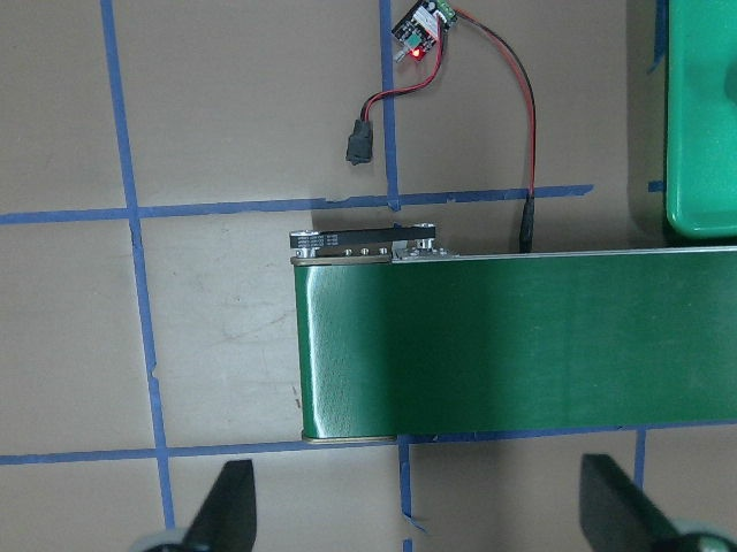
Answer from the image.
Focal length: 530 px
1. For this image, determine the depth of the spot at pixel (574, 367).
About 448 millimetres from the camera.
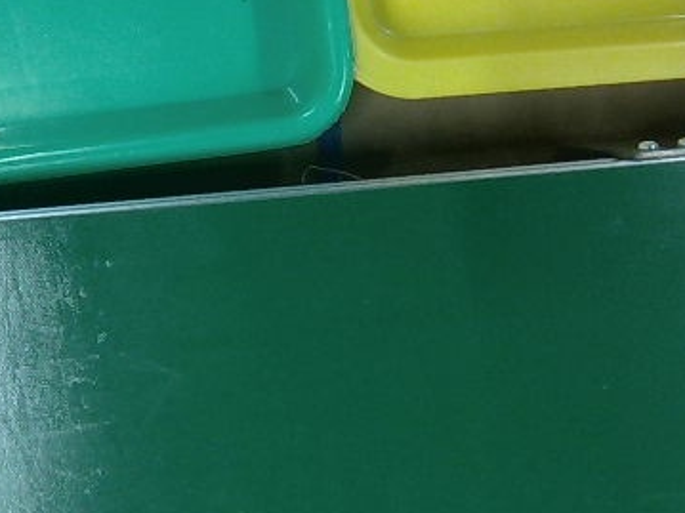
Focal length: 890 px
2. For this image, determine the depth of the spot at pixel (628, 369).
About 326 millimetres from the camera.
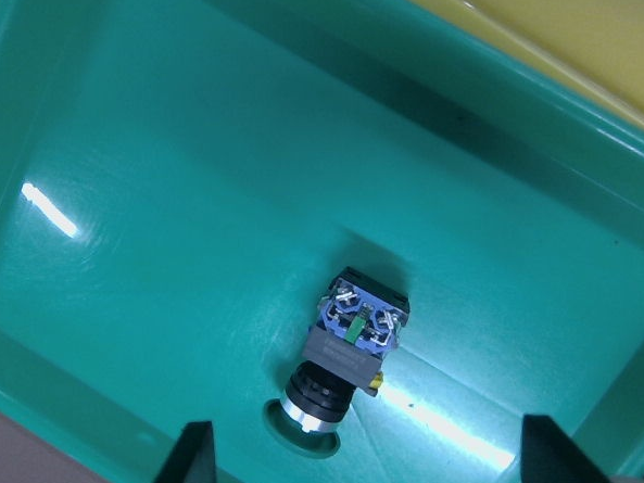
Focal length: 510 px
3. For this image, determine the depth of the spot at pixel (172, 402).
About 254 millimetres from the camera.
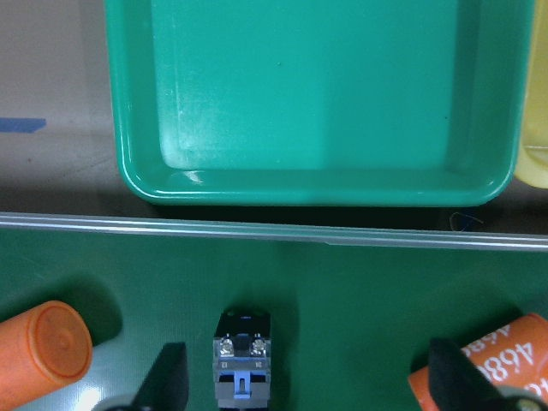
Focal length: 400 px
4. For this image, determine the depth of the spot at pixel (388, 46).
About 256 millimetres from the camera.
